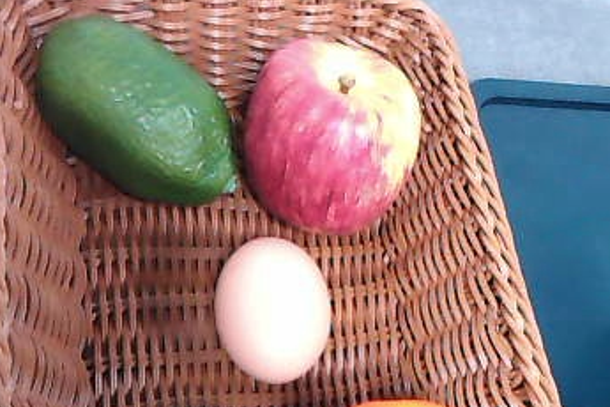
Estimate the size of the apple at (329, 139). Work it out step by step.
Physical size ≈ 7.5 cm
Edges: (311, 228), (350, 46)
Size in the image = sqrt((350 - 311)^2 + (228 - 46)^2) = 186 px
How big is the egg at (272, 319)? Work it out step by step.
Physical size ≈ 5.6 cm
Edges: (272, 238), (272, 383)
Size in the image = 383 - 238 = 145 px
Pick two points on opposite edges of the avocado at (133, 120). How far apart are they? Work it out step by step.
Physical size ≈ 5.4 cm
Edges: (98, 168), (181, 58)
Size in the image = sqrt((181 - 98)^2 + (168 - 58)^2) = 138 px
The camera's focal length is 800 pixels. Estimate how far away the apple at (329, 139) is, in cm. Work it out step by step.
Depth = focal length * physical size / size in the image = 800 * 7.5 / 186 = 32.3 cm
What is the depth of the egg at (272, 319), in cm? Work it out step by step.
Depth = focal length * physical size / size in the image = 800 * 5.6 / 145 = 30.9 cm
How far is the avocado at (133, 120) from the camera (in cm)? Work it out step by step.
Depth = focal length * physical size / size in the image = 800 * 5.4 / 138 = 31.3 cm
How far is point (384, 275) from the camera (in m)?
0.36
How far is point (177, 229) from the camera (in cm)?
33.8
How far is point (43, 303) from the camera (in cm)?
27.7
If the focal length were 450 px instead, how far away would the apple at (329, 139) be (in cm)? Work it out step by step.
Depth = focal length * physical size / size in the image = 450 * 7.5 / 186 = 18.1 cm
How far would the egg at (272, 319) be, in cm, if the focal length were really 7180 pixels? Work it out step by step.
Depth = focal length * physical size / size in the image = 7180 * 5.6 / 145 = 277.3 cm
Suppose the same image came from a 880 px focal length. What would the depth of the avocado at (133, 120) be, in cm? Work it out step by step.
Depth = focal length * physical size / size in the image = 880 * 5.4 / 138 = 34.4 cm
